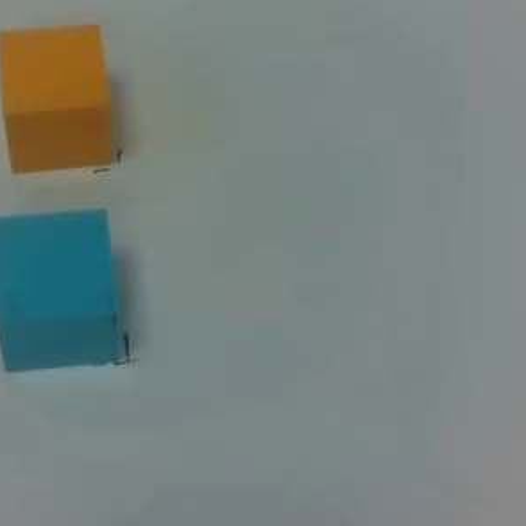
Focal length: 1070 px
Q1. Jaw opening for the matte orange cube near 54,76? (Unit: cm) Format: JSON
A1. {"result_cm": 3.9}

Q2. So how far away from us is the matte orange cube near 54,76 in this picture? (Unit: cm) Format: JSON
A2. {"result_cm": 40.2}

